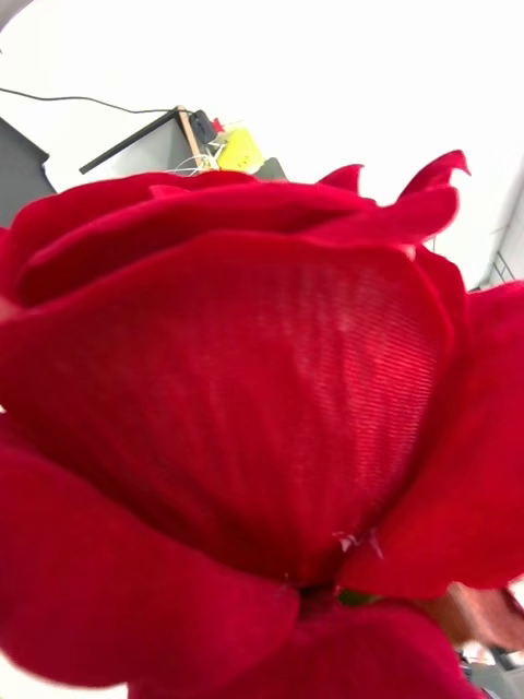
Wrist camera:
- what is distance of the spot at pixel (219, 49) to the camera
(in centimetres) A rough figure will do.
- approx. 181 cm
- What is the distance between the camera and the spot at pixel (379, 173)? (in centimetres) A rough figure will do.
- approx. 284 cm
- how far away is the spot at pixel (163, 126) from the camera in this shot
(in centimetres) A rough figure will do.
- approx. 208 cm
